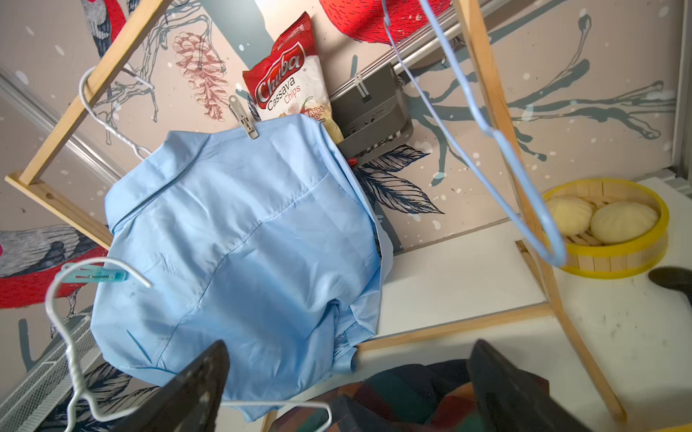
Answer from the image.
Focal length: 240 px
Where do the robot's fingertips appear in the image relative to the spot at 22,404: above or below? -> The robot's fingertips appear above the spot at 22,404 in the image.
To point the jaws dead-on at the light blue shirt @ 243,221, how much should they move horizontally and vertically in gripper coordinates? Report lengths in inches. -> Aligning the claw with the light blue shirt @ 243,221 in the gripper's own frame takes 6.1 in to the left and 3.1 in down.
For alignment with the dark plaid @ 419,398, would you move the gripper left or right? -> From what I can see, right.
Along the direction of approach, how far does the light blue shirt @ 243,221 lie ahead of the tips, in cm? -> It's 24.9 cm.
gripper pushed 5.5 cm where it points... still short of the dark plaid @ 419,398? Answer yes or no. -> yes
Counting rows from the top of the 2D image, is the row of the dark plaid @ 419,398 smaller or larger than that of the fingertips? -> The row number is larger for the dark plaid @ 419,398.
